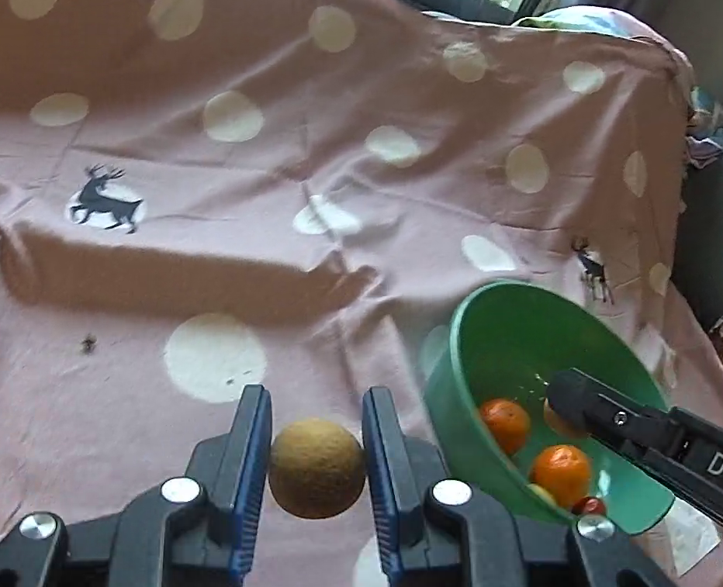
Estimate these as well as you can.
> Which sits further from the lens, the spot at (109, 367) or the spot at (385, 417)? Tell me briefly.
That's the spot at (109, 367).
> From where this photo was taken, how far away is the pink spotted cloth at (88, 280)? Tell me briefly.
27.6 centimetres from the camera.
> depth from camera for the spot at (169, 111)
Tell me briefly.
Maybe 44.8 centimetres.
> I'd like to know the distance between the pink spotted cloth at (88, 280) and the spot at (28, 208). Tell me briefly.
Estimated: 8.0 centimetres.
> Along the viewing direction, how far away is the spot at (338, 418)? Tell me briefly.
About 28.8 centimetres from the camera.
> depth of the spot at (28, 208)
Tell me briefly.
The spot at (28, 208) sits about 27.8 centimetres away.
> is the spot at (444, 74) closer than 40 centimetres to the camera
(Y/N)
N
> What's the straight distance from the spot at (399, 246) over to the spot at (385, 417)? Tell me briefly.
I'd say 35.9 centimetres.
